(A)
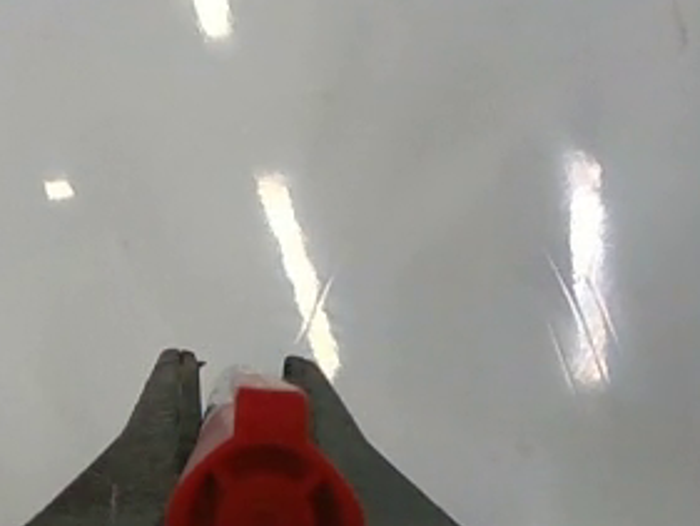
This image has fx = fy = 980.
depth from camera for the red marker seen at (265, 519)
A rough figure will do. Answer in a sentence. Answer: As far as I can tell, the red marker seen at (265, 519) is 7cm from the camera.
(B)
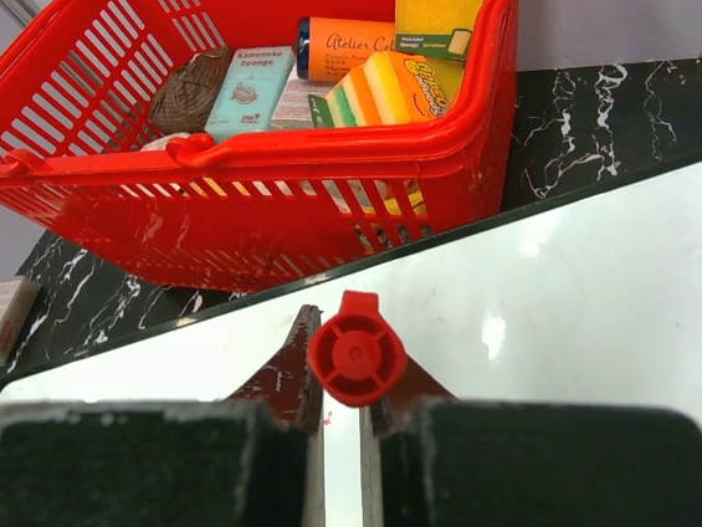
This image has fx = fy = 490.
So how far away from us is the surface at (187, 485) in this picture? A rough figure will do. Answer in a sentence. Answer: The distance between the lens and the surface at (187, 485) is 4cm.
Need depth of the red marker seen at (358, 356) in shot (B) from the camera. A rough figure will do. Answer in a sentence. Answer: Relative to the camera, the red marker seen at (358, 356) in shot (B) sits at a depth of 8cm.
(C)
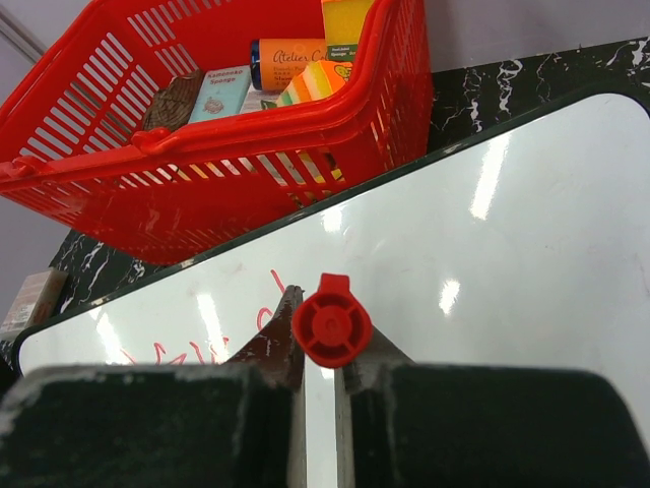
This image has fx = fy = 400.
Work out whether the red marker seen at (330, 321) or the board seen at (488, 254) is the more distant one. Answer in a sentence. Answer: Comparing how far the red marker seen at (330, 321) and the board seen at (488, 254) are from the camera, the farther is the board.
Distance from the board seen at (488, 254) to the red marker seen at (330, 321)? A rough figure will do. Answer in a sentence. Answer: The distance of the red marker seen at (330, 321) from the board seen at (488, 254) is about 14cm.
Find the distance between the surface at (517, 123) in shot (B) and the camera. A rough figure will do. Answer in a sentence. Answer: Along the camera's viewing axis, the surface at (517, 123) in shot (B) is 50cm out.
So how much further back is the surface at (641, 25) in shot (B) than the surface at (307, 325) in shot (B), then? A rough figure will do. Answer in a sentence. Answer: The surface at (641, 25) in shot (B) is more remote from the camera than the surface at (307, 325) in shot (B) by 33cm.
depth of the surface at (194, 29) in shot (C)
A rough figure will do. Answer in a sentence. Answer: The range from the camera to the surface at (194, 29) in shot (C) is 52cm.
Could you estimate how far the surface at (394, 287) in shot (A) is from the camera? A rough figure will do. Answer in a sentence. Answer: The distance from the camera to the surface at (394, 287) in shot (A) is 29cm.
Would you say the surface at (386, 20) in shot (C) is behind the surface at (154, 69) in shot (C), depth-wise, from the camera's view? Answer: nope
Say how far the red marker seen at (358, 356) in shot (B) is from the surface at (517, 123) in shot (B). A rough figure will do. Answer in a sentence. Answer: The direct distance between the red marker seen at (358, 356) in shot (B) and the surface at (517, 123) in shot (B) works out to 48cm.
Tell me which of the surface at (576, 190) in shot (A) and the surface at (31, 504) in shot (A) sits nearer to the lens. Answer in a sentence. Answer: In the depth comparison of the surface at (576, 190) in shot (A) and the surface at (31, 504) in shot (A), the closer one is the surface at (576, 190) in shot (A).
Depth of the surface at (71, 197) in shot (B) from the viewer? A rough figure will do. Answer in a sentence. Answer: The distance from the camera to the surface at (71, 197) in shot (B) is 36cm.
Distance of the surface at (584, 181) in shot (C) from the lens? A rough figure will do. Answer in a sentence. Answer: In camera coordinates, the surface at (584, 181) in shot (C) has a depth of 19cm.
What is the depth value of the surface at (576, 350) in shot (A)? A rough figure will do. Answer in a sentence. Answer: The surface at (576, 350) in shot (A) sits 28cm from the camera.
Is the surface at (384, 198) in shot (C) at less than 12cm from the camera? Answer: nope
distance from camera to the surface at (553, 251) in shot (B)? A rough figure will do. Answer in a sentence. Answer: The photo places the surface at (553, 251) in shot (B) at a depth of 20cm.
